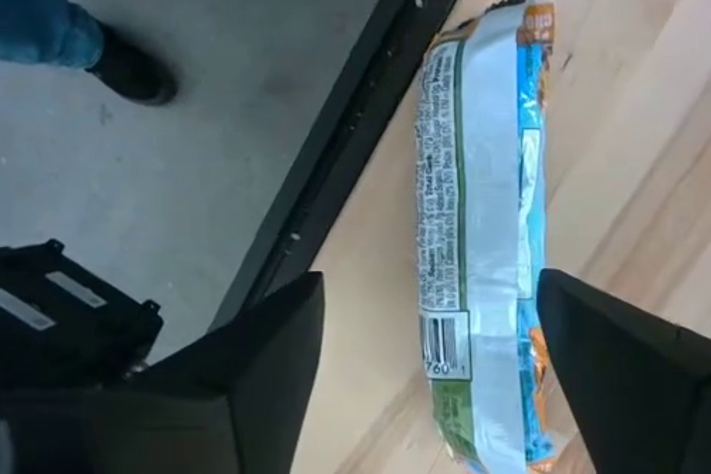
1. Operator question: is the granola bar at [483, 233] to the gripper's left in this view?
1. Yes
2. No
2. No
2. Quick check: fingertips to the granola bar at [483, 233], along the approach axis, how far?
1.3 centimeters.
